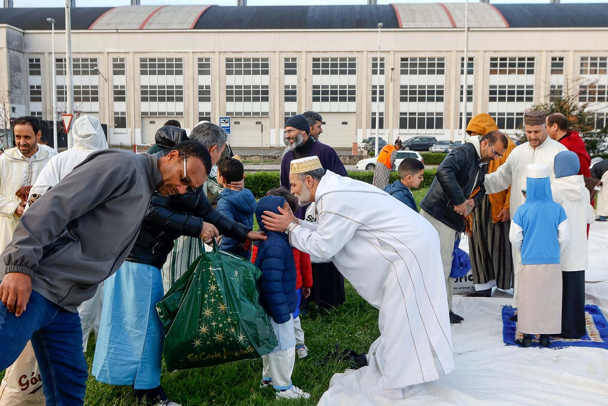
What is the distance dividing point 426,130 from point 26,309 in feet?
161

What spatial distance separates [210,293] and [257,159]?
33169 millimetres

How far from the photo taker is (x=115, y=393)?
380cm

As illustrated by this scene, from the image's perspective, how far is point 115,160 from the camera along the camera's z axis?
2.55 meters

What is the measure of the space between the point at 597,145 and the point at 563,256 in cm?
1465

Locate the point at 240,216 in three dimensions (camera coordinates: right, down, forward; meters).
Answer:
(-0.56, 0.12, 4.72)

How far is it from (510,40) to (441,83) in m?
6.94

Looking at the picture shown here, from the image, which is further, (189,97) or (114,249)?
(189,97)

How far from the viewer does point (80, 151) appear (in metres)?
4.35

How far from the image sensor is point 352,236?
143 inches

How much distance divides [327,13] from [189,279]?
166ft

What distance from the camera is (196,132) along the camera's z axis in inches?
156

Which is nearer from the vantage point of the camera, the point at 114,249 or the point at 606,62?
the point at 114,249

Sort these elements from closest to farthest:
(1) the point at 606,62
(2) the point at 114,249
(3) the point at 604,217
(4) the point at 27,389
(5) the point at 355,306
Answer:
(2) the point at 114,249 < (4) the point at 27,389 < (5) the point at 355,306 < (3) the point at 604,217 < (1) the point at 606,62

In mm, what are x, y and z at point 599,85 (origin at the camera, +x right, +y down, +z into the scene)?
(25866, -10301, 47250)

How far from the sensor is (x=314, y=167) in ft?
12.5

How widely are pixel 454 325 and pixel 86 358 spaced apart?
3.57 meters

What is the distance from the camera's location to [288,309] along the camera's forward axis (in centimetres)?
378

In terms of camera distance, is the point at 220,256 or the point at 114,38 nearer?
the point at 220,256

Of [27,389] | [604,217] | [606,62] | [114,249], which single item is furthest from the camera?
[606,62]

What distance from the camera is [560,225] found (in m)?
4.81

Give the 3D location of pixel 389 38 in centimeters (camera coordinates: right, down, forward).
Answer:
(763, -1461, 4794)

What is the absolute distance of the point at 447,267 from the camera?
18.2ft
